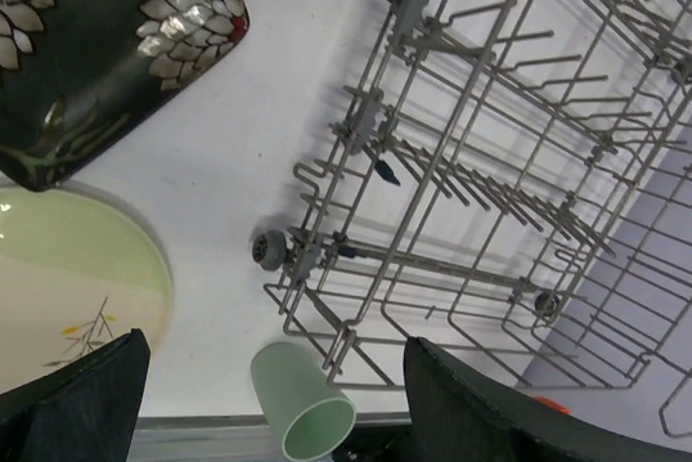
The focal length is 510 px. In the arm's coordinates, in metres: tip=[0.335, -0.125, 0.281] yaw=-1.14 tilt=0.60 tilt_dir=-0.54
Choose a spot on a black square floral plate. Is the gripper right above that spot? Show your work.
Black square floral plate: pixel (40, 64)
Where the gripper would land: (107, 138)
Gap right in the picture ≈ -0.030 m
Gap up in the picture ≈ 0.046 m
Picture right, in the arm's axes = (cos(yaw), sin(yaw)) = (cos(-1.14), sin(-1.14)) = (0.418, -0.909)
Picture up, in the arm's axes = (-sin(yaw), cos(yaw)) = (0.909, 0.418)
Move = gap right · picture right + gap up · picture up = -0.030 · (0.418, -0.909) + 0.046 · (0.909, 0.418) = (0.029, 0.046) m
Target = tip + move = (0.335, -0.125) + (0.029, 0.046) = (0.364, -0.079) m
Distance to move = √(0.029² + 0.046²) = 0.054 m
Lined up (within 0.02 m)? 0.054 ≥ 0.02, so no
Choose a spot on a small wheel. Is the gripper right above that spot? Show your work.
Small wheel: pixel (268, 245)
Where the gripper would land: (107, 138)
Gap right in the picture ≈ 0.109 m
Gap up in the picture ≈ -0.102 m
Picture right, in the arm's axes = (cos(yaw), sin(yaw)) = (cos(-1.14), sin(-1.14)) = (0.418, -0.909)
Picture up, in the arm's axes = (-sin(yaw), cos(yaw)) = (0.909, 0.418)
Move = gap right · picture right + gap up · picture up = 0.109 · (0.418, -0.909) + (-0.102) · (0.909, 0.418) = (-0.047, -0.142) m
Target = tip + move = (0.335, -0.125) + (-0.047, -0.142) = (0.288, -0.267) m
Distance to move = √((-0.047)² + (-0.142)²) = 0.150 m
Lined up (within 0.02 m)? 0.150 ≥ 0.02, so no
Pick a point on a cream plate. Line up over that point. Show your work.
Cream plate: pixel (10, 281)
Where the gripper would land: (107, 138)
Gap right in the picture ≈ -0.084 m
Gap up in the picture ≈ -0.098 m
Picture right, in the arm's axes = (cos(yaw), sin(yaw)) = (cos(-1.14), sin(-1.14)) = (0.418, -0.909)
Picture up, in the arm's axes = (-sin(yaw), cos(yaw)) = (0.909, 0.418)
Move = gap right · picture right + gap up · picture up = -0.084 · (0.418, -0.909) + (-0.098) · (0.909, 0.418) = (-0.124, 0.035) m
Target = tip + move = (0.335, -0.125) + (-0.124, 0.035) = (0.211, -0.090) m
Distance to move = √((-0.124)² + 0.035²) = 0.129 m
Lined up already (within 0.02 m)? 0.129 ≥ 0.02, so no
